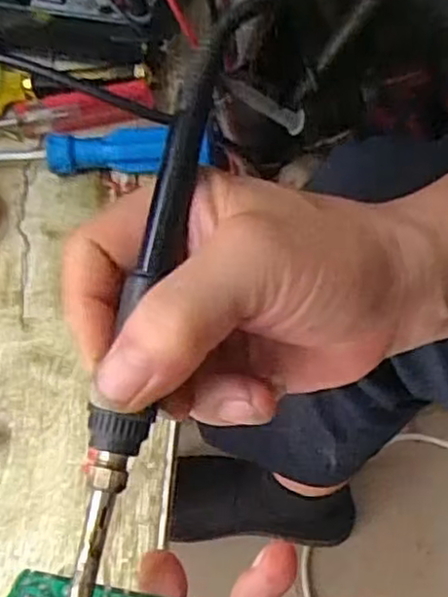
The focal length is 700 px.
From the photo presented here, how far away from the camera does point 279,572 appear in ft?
0.764

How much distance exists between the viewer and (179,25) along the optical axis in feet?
1.400

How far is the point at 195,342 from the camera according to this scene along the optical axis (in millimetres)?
212

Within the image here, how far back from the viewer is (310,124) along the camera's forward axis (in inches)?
33.49

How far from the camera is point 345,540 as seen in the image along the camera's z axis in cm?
75.0

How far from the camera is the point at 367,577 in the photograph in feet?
2.420

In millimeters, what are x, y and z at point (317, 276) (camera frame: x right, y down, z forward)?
(29, -6, 222)

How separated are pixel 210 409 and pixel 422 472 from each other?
612 mm

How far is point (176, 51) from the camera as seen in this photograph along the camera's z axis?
1.482 ft

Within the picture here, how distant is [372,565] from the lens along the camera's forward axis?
74.4 centimetres

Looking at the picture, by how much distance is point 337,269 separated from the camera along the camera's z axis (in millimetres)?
226

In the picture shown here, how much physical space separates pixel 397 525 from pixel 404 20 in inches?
23.71

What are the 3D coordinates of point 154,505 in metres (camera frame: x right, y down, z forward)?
(-0.032, 0.095, 0.315)

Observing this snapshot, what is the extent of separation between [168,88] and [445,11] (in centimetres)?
56.6

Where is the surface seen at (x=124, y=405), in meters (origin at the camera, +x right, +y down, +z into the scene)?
(-0.030, 0.033, 0.211)

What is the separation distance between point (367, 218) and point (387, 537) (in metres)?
0.607
